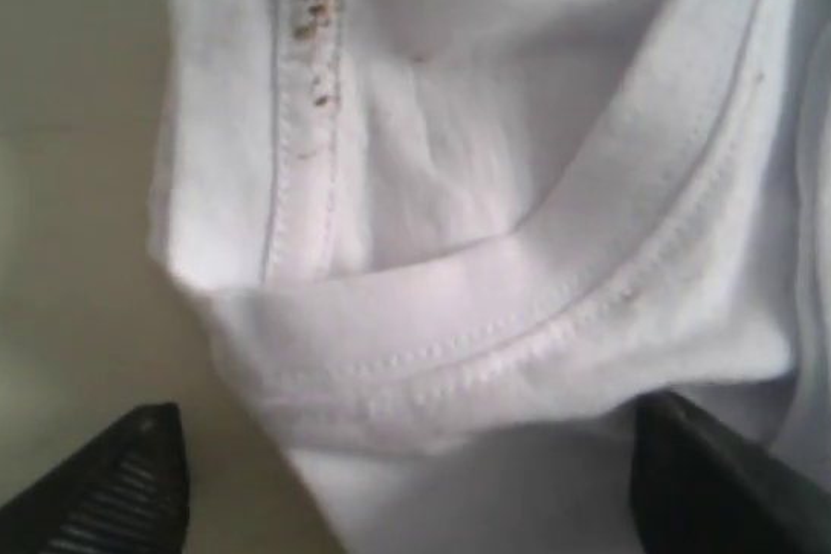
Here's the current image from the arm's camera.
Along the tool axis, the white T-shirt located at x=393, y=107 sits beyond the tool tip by 0.9 inches.
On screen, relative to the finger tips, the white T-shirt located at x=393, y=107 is higher.
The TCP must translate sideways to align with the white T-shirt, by 0.1 inches to the left.
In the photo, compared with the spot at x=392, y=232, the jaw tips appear lower.
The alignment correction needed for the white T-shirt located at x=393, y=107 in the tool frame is 0.1 inches to the left and 2.0 inches up.
